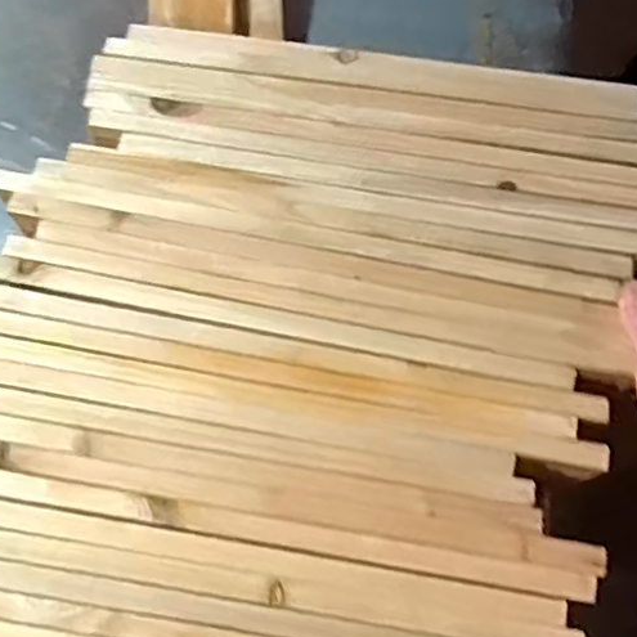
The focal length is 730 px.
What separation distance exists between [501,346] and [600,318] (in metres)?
0.08

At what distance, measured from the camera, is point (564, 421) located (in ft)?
1.73

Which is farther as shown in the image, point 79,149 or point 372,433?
point 79,149

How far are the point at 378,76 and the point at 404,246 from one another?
15.6 centimetres

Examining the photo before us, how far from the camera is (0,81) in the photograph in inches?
28.68

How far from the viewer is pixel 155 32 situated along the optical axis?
650mm

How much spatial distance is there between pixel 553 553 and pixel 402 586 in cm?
10.7

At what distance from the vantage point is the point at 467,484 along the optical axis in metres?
0.51

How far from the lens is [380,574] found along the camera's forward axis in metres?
0.49

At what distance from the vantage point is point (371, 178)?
60.0 cm

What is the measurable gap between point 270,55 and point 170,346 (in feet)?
0.89

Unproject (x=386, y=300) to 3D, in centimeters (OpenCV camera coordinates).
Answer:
(5.2, -1.3, 55.6)

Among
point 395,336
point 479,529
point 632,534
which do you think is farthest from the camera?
point 632,534

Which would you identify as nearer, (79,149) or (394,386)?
(394,386)

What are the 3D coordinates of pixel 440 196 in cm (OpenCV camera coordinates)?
(9.9, -9.9, 59.6)

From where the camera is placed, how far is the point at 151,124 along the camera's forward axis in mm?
624

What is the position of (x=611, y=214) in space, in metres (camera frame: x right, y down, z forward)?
(0.238, -0.084, 0.593)

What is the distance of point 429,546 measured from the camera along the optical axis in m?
0.49

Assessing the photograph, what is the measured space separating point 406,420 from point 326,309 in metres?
0.10

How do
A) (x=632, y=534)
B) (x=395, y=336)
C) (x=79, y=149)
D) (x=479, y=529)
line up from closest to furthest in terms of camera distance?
(x=479, y=529) → (x=395, y=336) → (x=79, y=149) → (x=632, y=534)

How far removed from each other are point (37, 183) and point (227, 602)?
36.9cm

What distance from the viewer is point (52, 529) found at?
497 millimetres

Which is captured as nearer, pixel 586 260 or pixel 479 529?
pixel 479 529
